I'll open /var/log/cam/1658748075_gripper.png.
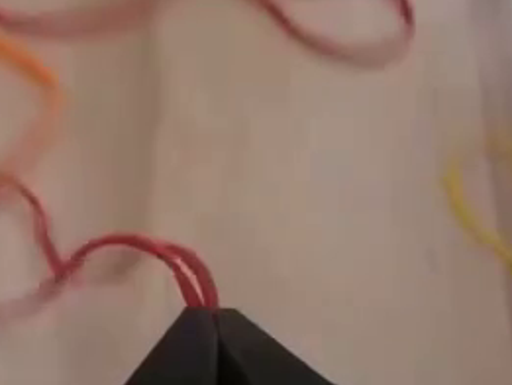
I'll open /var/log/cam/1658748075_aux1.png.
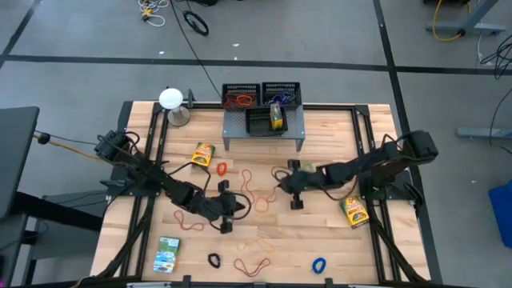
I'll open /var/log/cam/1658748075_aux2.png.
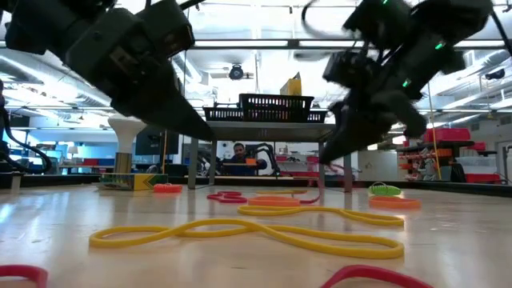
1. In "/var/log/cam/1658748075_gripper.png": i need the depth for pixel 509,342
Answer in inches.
7.6 inches
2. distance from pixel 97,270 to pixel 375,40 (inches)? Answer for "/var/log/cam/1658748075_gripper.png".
5.0 inches
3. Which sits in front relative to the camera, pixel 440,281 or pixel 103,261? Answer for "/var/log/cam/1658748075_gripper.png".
pixel 103,261
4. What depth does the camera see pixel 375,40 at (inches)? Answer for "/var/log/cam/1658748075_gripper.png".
8.9 inches
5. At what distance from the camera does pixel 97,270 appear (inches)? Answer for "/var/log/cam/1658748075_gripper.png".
6.2 inches
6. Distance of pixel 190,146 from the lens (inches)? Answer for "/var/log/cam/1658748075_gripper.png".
7.2 inches
